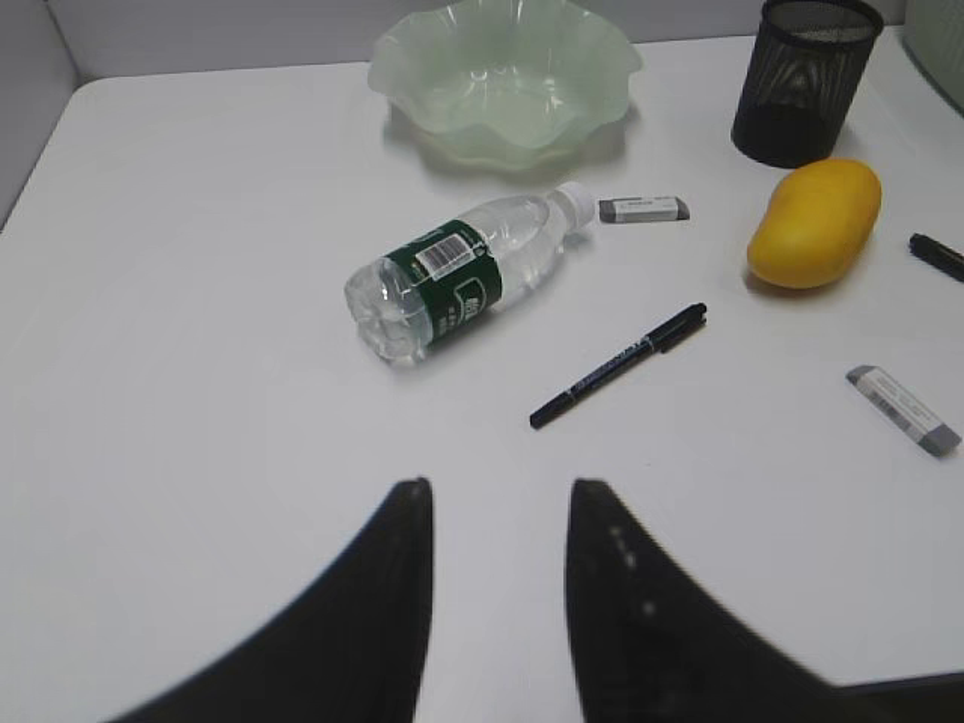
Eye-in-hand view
Query: Forward gap along the approach axis between gripper tips and the bottle seen at <454, 291> (centimeters)? Tell me briefly.
Result: 30.2cm or so.
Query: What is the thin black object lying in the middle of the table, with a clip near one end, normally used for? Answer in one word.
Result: Writing
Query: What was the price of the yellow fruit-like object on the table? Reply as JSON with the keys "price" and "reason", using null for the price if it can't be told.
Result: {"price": null, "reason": "The photo doesn't show what it cost."}
Query: The bottle seen at <454, 291> sits on which side of the fingers, left or right? Tell me briefly.
Result: Should be left.
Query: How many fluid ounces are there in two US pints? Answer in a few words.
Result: 32 fluid ounces
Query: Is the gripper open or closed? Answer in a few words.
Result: It is open.
